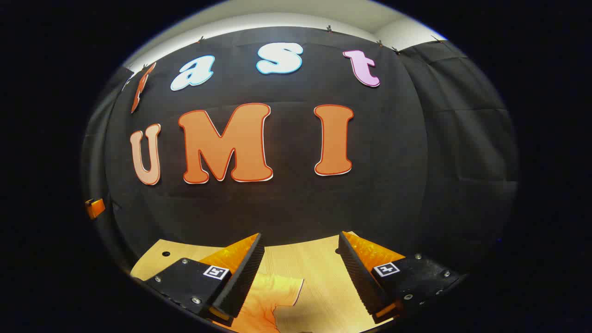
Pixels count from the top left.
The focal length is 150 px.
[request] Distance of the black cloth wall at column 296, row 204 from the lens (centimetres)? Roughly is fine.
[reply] roughly 55 centimetres
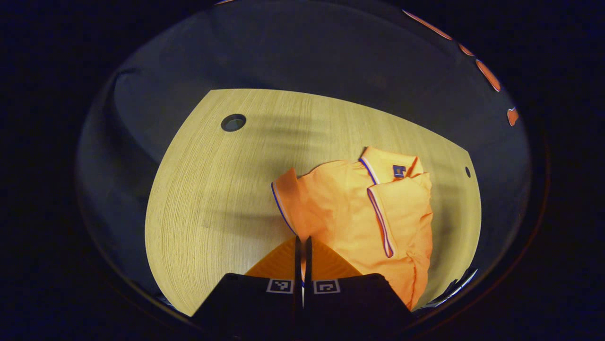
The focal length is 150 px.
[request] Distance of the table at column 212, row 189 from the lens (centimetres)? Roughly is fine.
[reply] roughly 23 centimetres
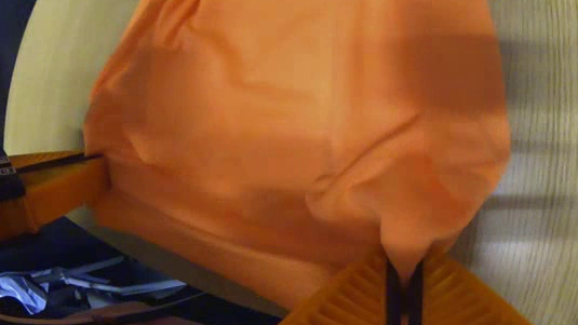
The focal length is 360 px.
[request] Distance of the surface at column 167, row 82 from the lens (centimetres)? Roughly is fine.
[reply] roughly 22 centimetres
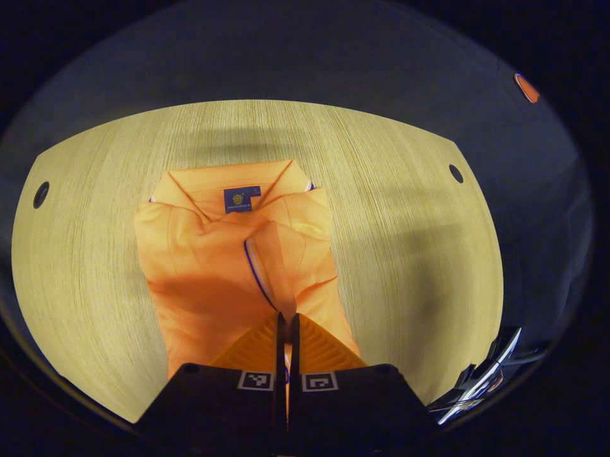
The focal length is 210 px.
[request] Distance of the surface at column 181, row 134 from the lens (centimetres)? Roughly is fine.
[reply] roughly 23 centimetres
